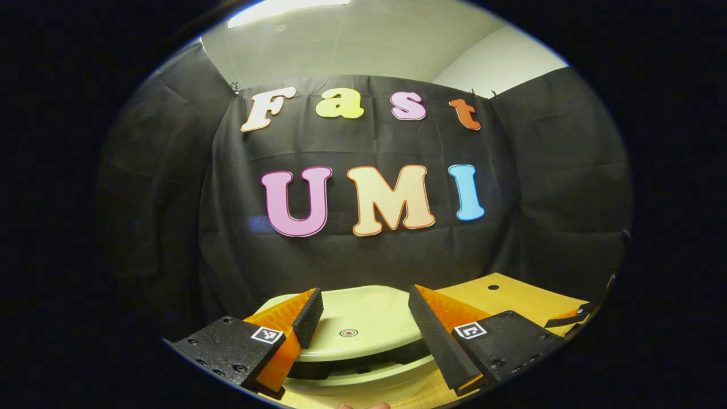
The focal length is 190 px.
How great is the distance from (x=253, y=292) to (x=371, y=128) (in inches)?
38.45

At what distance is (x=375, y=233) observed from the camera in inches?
26.58

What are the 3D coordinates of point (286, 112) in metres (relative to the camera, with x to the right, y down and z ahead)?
(-0.341, -0.498, 0.665)

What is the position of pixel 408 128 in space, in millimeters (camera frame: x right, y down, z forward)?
(211, -422, 736)

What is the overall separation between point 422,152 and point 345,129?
0.348 m

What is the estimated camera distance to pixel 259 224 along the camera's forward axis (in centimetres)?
64.1

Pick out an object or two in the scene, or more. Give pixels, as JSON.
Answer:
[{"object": "lid", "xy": [363, 318]}]

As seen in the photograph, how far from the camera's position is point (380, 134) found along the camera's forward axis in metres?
0.716

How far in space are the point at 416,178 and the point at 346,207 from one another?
0.309 metres

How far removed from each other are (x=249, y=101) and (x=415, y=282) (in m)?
1.288

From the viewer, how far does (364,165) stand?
2.263ft

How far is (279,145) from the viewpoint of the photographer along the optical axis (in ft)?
2.144

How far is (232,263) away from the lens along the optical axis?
0.624m

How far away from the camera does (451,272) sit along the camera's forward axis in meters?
0.707

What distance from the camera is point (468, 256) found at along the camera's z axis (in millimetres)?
715
